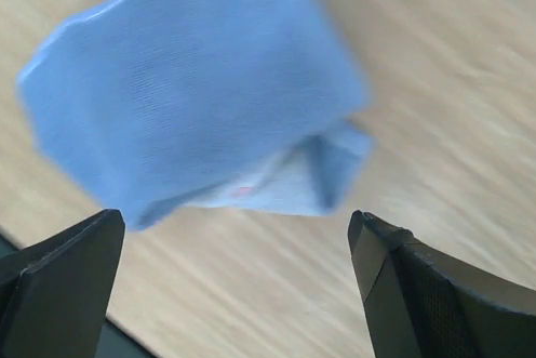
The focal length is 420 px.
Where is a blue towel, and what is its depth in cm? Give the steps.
Position in the image: (204, 89)
Endpoints: (100, 200), (321, 8)
Size in the image = √((321 - 100)² + (200 - 8)²) = 293 px
Real size ≈ 15.8 cm
Depth = focal length × real size / size in the image = 420 × 15.8 / 293 = 22.6 cm
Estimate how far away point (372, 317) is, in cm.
13.2
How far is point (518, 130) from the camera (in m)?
0.250
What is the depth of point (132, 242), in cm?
29.3
